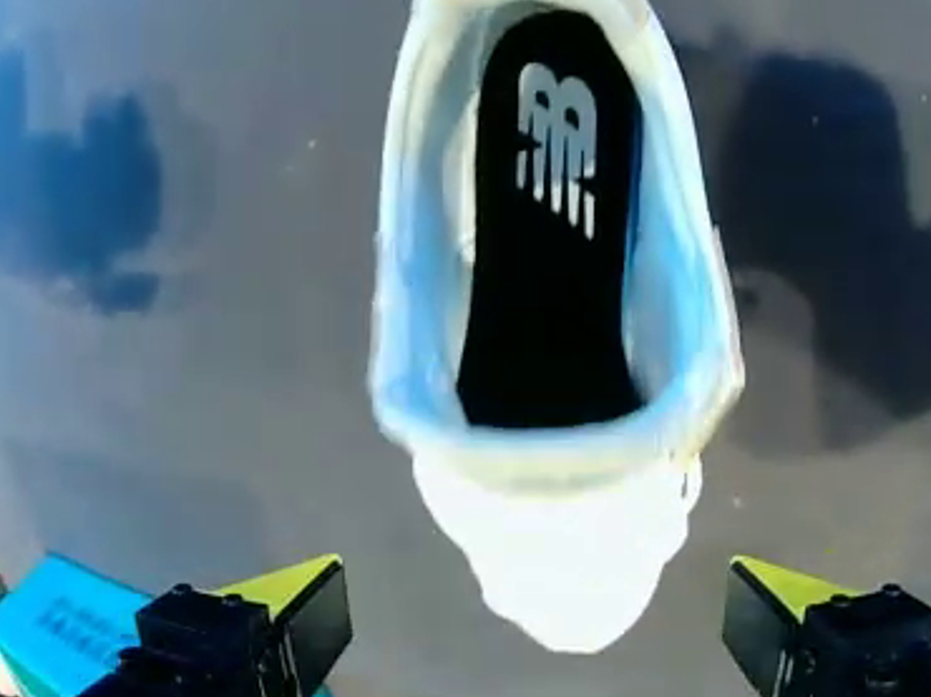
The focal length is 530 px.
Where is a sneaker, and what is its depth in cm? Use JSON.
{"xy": [562, 300], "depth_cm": 18.5}
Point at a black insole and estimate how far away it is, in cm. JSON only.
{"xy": [557, 106], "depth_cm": 16.2}
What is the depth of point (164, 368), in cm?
26.8
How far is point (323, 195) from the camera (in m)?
0.225
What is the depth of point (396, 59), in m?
0.201
